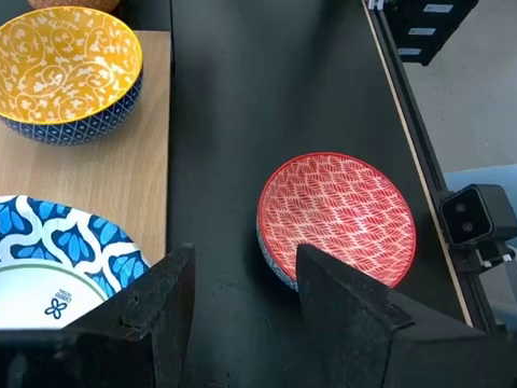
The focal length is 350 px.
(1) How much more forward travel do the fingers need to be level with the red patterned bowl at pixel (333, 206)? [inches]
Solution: 7.8
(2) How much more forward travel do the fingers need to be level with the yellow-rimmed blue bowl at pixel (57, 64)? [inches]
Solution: 8.8
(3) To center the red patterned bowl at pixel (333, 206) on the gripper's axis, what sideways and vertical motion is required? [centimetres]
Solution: right 9.6 / down 5.9
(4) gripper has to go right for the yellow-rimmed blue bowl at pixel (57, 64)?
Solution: No.
